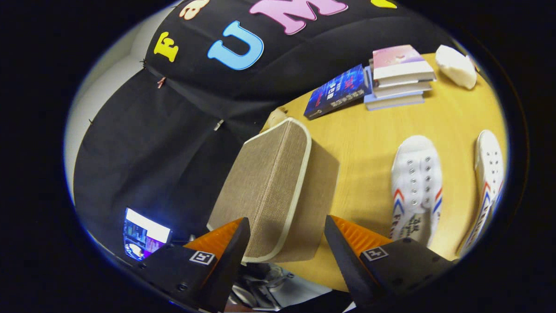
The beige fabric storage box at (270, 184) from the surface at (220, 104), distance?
1.141 m
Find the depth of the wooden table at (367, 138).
0.318 m
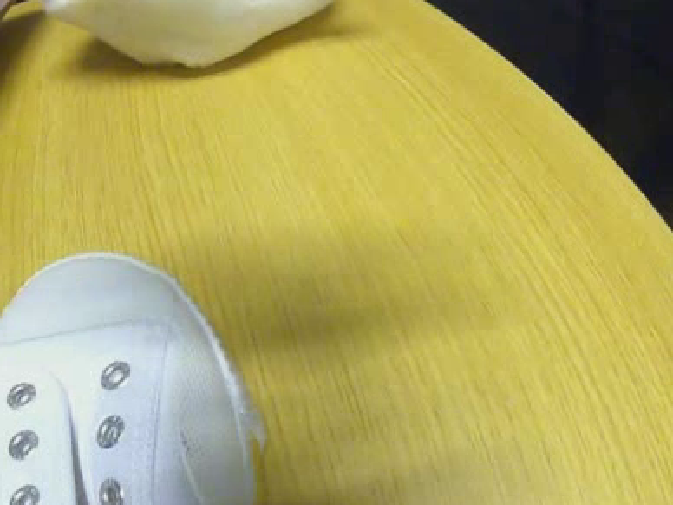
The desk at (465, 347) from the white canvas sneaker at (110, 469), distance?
0.136 m
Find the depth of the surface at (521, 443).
0.181 m
